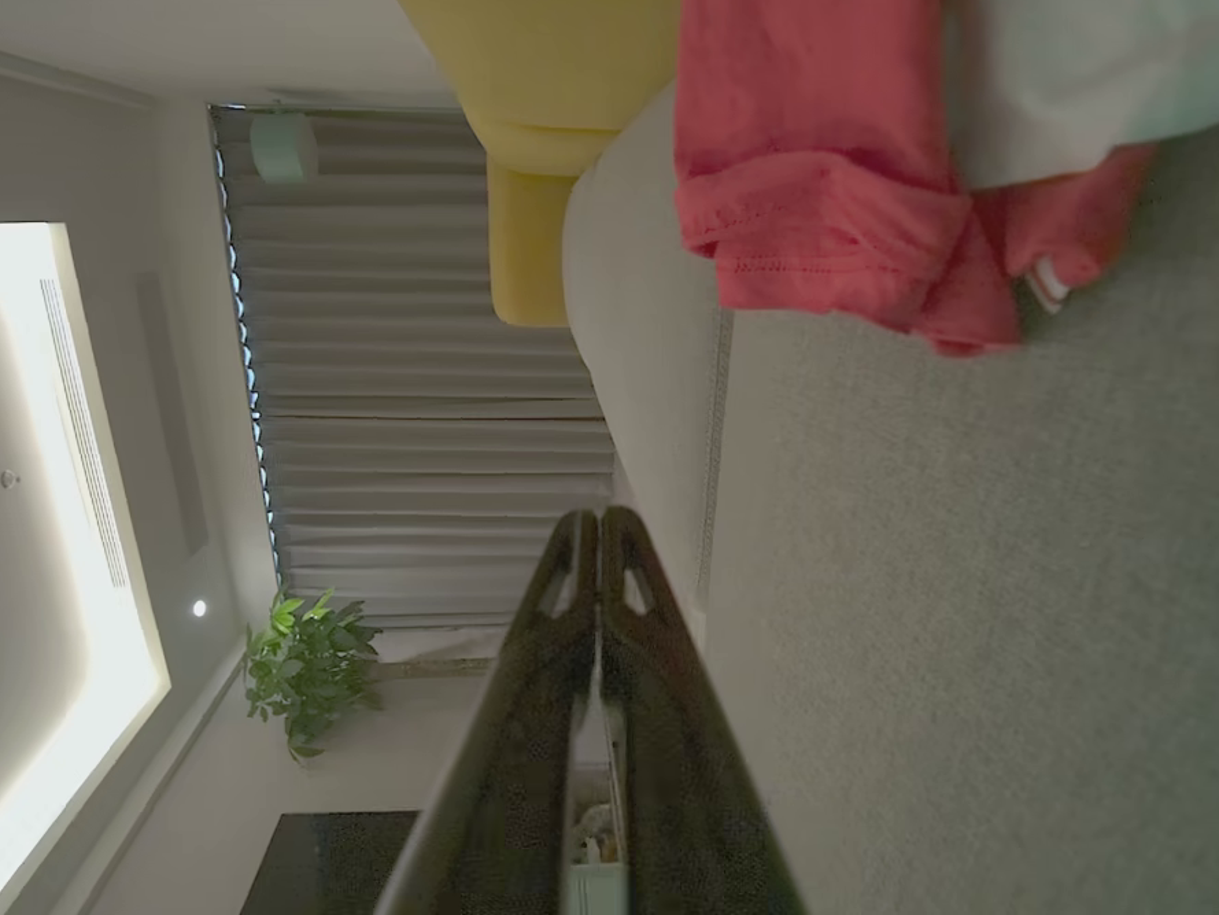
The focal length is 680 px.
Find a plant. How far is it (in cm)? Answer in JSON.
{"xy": [309, 652], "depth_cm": 333.4}
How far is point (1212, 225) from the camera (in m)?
0.110
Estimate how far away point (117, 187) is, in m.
2.887
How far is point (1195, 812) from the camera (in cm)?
11.4
